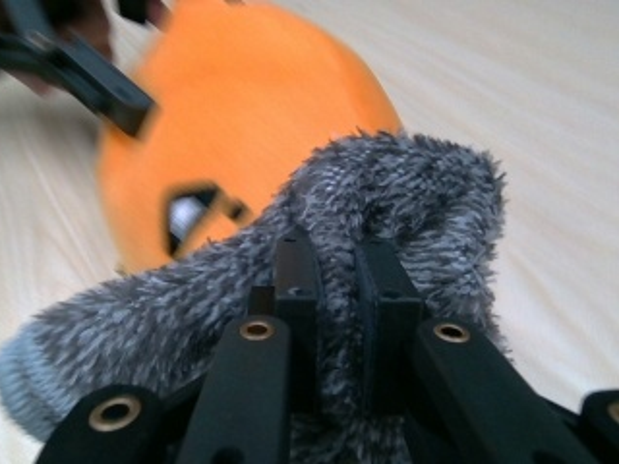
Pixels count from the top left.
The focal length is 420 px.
The 3D distance between the surface at (109, 82) and the grey cloth at (333, 290) comes to 117 mm.
The 3D distance between the surface at (22, 306) and the surface at (511, 188) comes to 259 mm.
The extra depth of the surface at (523, 283) over the grey cloth at (333, 290) is 109 mm.
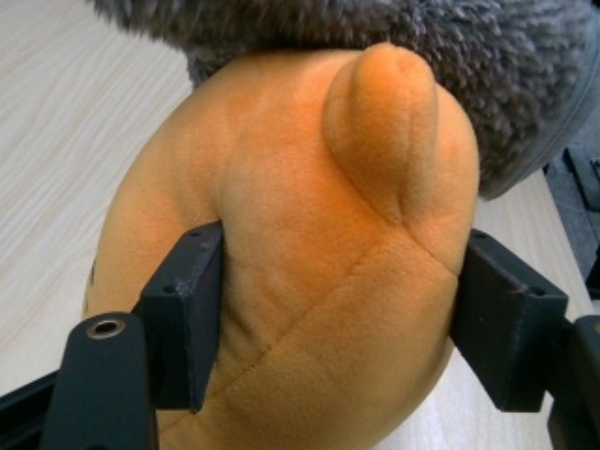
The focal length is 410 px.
The 3D distance between the orange plush at (321, 261) and the surface at (143, 85) comes to 304 mm.
The 3D distance between the surface at (152, 81) and the surface at (394, 205) comes to 310 mm.
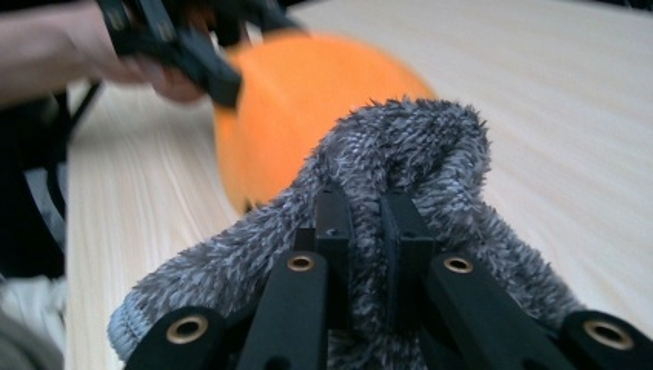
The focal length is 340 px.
The 3D distance between the surface at (204, 77) and the surface at (237, 284) comes to 116 mm.
The 3D distance between the surface at (359, 174) and the ball at (293, 108) comes to 51 mm.
